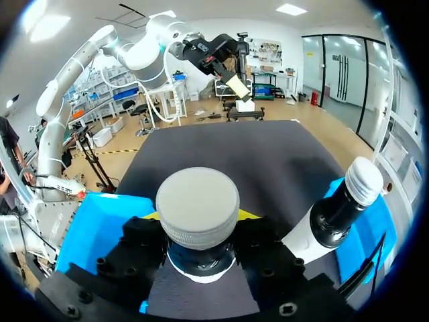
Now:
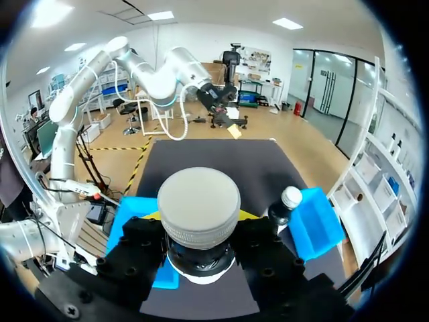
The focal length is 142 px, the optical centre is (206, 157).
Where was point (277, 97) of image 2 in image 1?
[293, 88]
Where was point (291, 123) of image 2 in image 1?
[309, 113]
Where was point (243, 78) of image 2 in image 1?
[256, 71]
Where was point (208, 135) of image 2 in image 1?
hidden
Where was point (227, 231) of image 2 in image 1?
on the gripper
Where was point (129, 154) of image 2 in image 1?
hidden
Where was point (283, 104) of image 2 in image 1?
[300, 94]
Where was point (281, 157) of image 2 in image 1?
[308, 140]
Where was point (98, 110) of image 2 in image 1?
[111, 115]
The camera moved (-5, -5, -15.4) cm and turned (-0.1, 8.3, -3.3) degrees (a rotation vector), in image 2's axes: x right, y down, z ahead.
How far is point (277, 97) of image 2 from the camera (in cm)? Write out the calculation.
In image 1: (293, 88)
Lens distortion: too large to triangulate
Estimated depth ≈ 417.8 cm
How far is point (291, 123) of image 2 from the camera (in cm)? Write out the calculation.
In image 1: (309, 113)
Lens distortion: too large to triangulate
Estimated depth ≈ 306.9 cm
